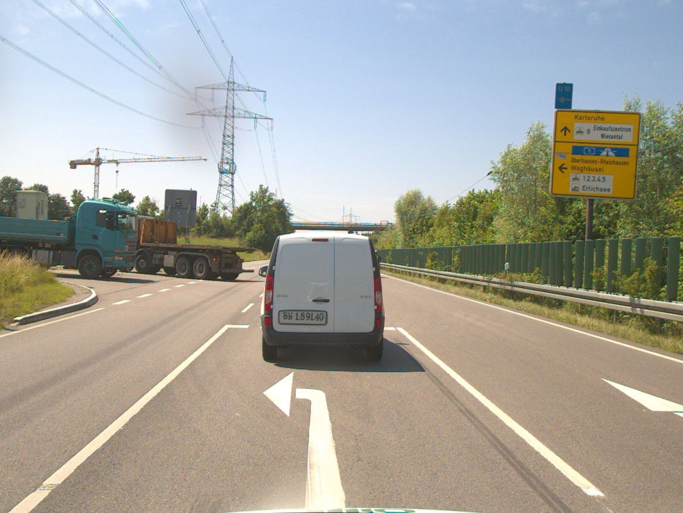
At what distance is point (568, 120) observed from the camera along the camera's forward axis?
21008mm

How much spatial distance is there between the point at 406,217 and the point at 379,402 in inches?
2295

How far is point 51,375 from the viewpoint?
8.40 m

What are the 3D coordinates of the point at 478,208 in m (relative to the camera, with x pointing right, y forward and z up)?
(8.04, 40.78, 2.69)

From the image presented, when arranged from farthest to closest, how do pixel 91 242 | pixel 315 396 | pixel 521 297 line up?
1. pixel 91 242
2. pixel 521 297
3. pixel 315 396

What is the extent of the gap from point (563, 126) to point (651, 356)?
37.7ft

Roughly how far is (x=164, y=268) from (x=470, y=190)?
62.3 ft

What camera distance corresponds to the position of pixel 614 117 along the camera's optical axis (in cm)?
2087

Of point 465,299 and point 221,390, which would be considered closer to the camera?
point 221,390

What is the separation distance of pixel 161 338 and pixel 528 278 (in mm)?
13358

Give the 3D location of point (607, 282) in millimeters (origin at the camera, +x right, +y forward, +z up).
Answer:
(6352, 16670, -593)

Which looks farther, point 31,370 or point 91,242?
point 91,242

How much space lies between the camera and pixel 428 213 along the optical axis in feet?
211

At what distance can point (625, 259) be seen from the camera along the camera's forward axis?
15.7 m

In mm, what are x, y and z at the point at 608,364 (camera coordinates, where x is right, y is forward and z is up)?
(3853, 10042, -1482)

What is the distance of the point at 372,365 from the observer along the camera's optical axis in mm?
9463

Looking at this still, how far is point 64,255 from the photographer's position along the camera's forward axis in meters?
30.7

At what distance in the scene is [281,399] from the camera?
7.30 metres

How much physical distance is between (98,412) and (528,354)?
6969mm

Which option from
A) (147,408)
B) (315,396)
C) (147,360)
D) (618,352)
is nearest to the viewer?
(147,408)

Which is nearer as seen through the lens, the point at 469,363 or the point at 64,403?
the point at 64,403

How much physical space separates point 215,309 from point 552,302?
9.50 m

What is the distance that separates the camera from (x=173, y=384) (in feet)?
26.1
